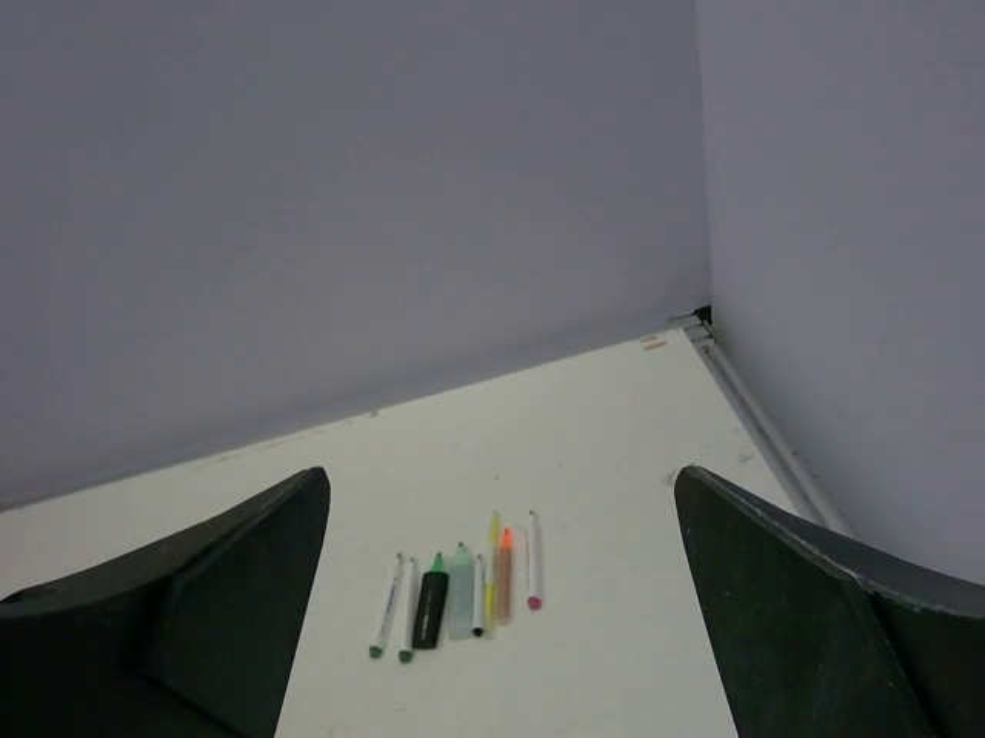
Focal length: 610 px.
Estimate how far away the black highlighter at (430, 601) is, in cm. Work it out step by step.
True size ≈ 9.8 cm
Opposite edges: (422, 649), (440, 554)
Apparent size = √((440 - 422)² + (649 - 554)²) = 97 px
Depth = focal length · true size / apparent size = 610 · 9.8 / 97 = 61.6 cm
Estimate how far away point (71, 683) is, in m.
0.061
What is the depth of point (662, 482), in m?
0.643
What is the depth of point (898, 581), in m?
0.076
